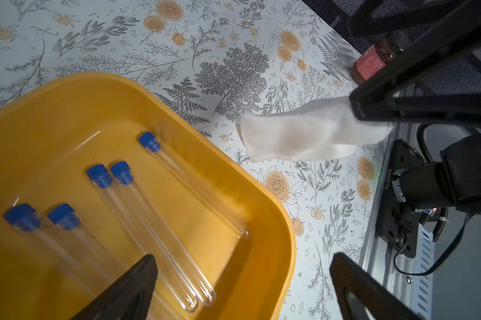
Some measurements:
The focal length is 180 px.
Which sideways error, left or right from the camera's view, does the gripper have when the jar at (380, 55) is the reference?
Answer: Left
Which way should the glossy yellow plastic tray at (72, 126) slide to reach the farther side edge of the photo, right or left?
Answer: Right
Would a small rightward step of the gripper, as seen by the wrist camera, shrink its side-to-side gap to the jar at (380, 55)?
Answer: Yes
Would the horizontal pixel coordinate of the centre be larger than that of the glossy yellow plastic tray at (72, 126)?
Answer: Yes
